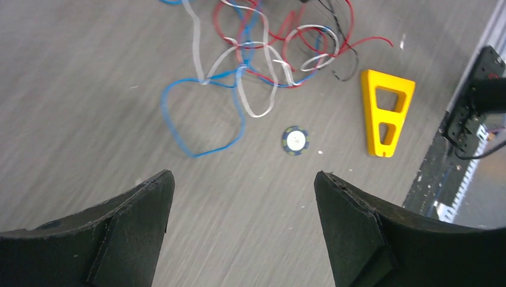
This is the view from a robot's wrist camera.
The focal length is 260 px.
Given the poker chip, is the yellow triangle down or up from it in the picture? Answer: up
The yellow triangle doesn't move. Which way, right or left, does the poker chip need to travel in the image to reach it? Answer: right
Does 85 mm of forward motion undershoot the poker chip, in terms of where the gripper's fingertips end up? Reply YES or NO. Answer: YES.
